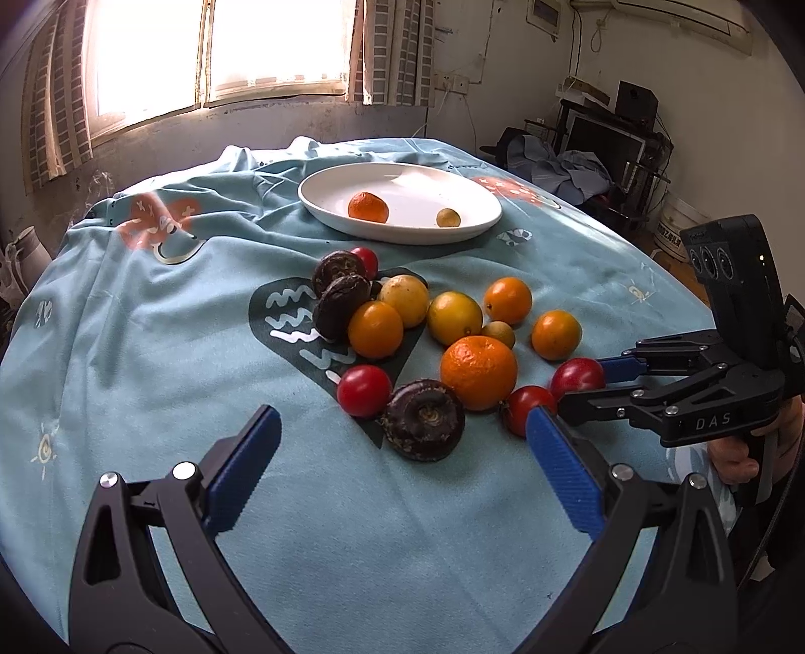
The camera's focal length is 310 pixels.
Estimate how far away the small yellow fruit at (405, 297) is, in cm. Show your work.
Actual size ≈ 3.6 cm
Endpoints: (389, 279), (424, 317)
Size in pixels = √((424 - 389)² + (317 - 279)²) = 52 px
Depth = focal length × actual size / size in pixels = 310 × 3.6 / 52 = 21.5 cm
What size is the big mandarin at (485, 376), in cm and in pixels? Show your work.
Actual size ≈ 4.3 cm
Endpoints: (455, 342), (505, 398)
Size in pixels = √((505 - 455)² + (398 - 342)²) = 75 px
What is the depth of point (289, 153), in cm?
56.5
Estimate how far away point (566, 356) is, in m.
0.21
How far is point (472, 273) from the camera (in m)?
0.27
